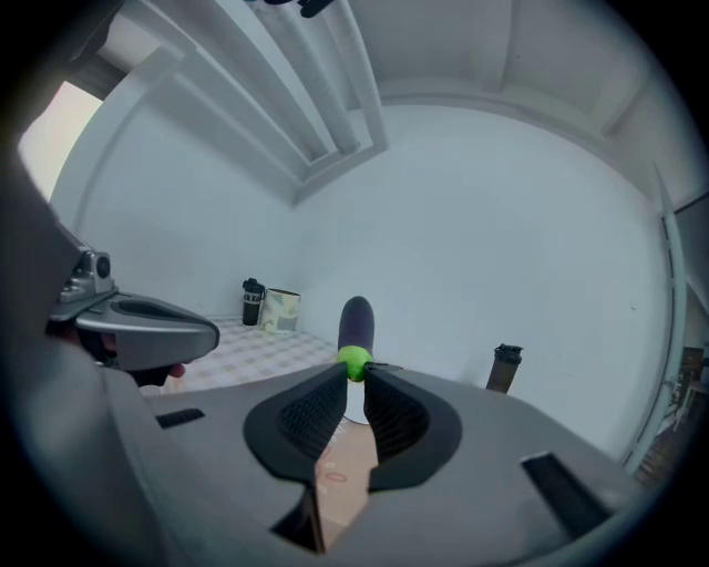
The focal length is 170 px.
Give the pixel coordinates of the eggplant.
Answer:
(356, 325)

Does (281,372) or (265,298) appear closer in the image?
(281,372)

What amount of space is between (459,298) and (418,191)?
50.6 centimetres

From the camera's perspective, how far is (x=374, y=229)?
0.746 meters

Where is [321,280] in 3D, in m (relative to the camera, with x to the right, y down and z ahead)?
(-0.167, 0.006, 0.815)

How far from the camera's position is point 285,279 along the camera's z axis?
2.947ft

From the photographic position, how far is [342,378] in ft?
0.308

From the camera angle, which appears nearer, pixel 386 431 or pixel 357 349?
pixel 386 431

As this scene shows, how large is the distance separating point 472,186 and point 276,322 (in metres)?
1.070

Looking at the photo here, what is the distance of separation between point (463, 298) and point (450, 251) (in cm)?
19.4

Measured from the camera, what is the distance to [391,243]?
0.712 metres

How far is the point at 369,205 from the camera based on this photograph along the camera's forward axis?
769 mm

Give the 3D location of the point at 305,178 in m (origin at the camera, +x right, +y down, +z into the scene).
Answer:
(-0.320, -0.642, 0.946)

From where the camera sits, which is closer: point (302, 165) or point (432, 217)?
point (432, 217)

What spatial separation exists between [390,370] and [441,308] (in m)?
0.613

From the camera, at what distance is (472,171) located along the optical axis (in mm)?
605

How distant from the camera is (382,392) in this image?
0.081 metres

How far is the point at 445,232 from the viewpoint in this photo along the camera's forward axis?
2.081 ft
